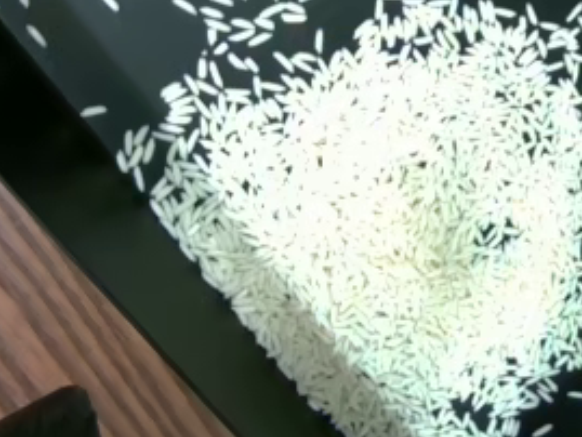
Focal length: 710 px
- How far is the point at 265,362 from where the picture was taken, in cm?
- 21.1 centimeters.
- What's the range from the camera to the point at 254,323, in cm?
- 21.0 centimeters.
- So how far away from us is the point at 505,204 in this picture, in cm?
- 20.3 centimeters.
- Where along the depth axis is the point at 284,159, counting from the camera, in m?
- 0.199 meters.
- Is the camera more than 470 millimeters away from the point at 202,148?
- No.
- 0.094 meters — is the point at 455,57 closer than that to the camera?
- No.
